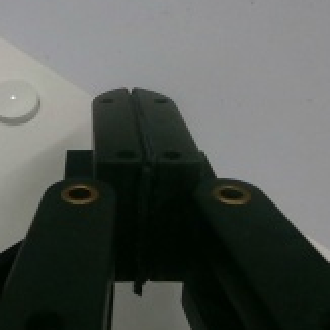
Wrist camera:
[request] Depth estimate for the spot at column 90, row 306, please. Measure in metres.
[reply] 0.053
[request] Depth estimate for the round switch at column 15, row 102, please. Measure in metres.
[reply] 0.119
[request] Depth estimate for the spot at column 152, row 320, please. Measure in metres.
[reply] 0.093
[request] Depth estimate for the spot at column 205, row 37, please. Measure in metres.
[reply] 0.194
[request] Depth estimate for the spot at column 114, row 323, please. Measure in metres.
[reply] 0.093
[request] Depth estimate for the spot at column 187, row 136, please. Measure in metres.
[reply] 0.090
